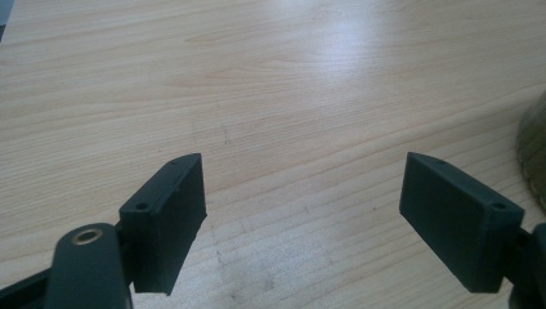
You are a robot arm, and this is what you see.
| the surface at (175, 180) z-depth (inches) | 3.1 |
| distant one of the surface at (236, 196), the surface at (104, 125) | surface at (104, 125) |
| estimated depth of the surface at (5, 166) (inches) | 7.2 |
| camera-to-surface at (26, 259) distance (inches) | 5.9 |
